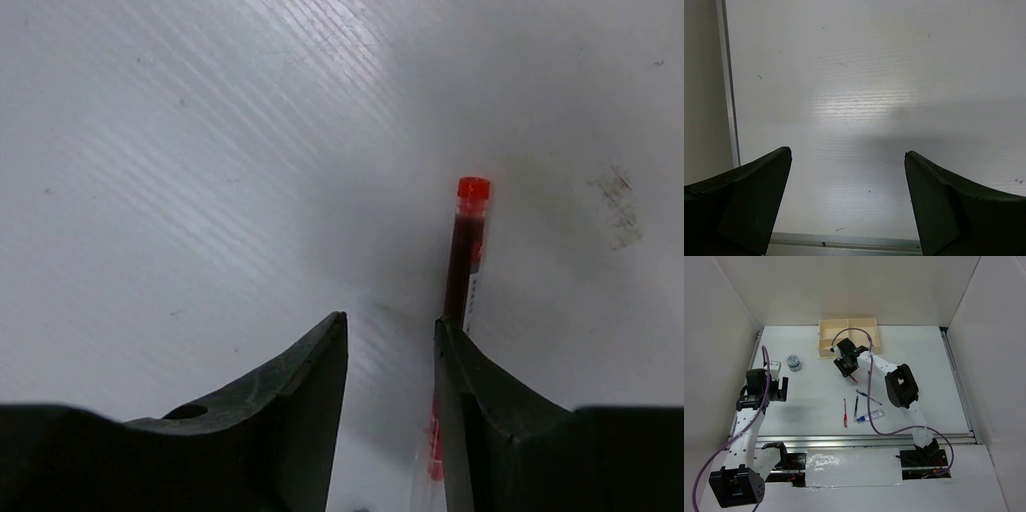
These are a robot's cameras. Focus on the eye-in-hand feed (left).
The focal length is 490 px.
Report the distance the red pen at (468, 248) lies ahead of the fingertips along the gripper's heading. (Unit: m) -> Close to 0.020 metres.
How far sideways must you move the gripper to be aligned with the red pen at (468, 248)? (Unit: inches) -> 1.0 inches right or so.
